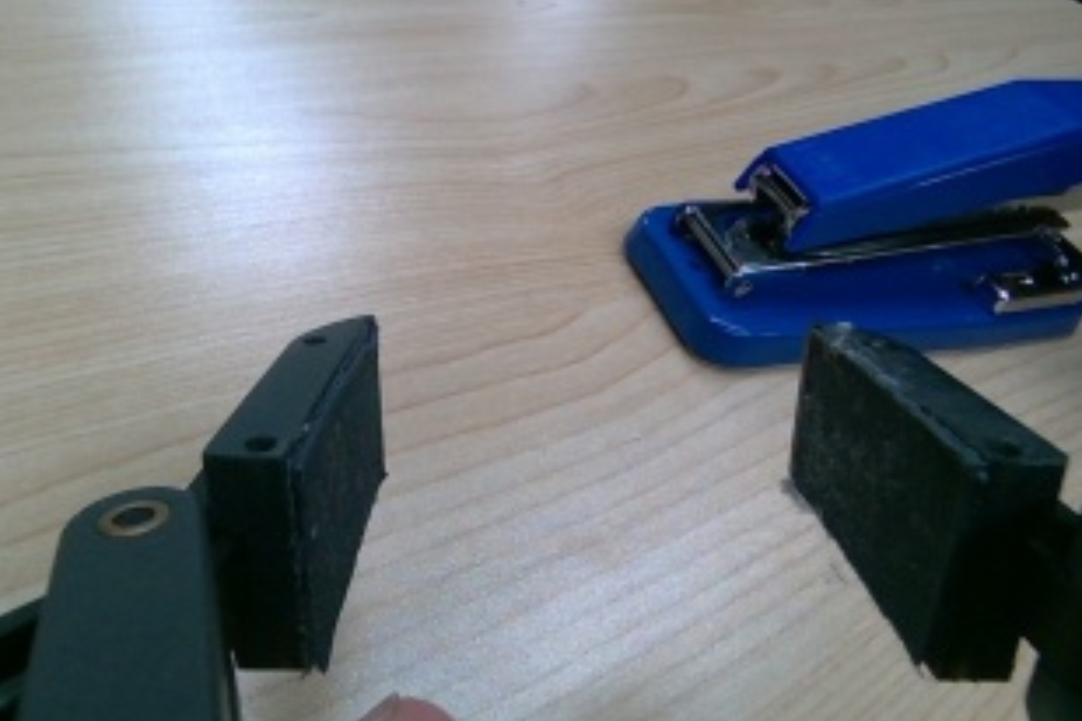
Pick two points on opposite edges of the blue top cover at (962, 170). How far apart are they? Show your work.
Actual size ≈ 2.9 cm
Endpoints: (946, 100), (972, 213)
Apparent size = √((972 − 946)² + (213 − 100)²) = 116 px
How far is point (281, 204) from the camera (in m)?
0.183
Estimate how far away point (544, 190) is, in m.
0.210
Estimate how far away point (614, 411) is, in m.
0.160
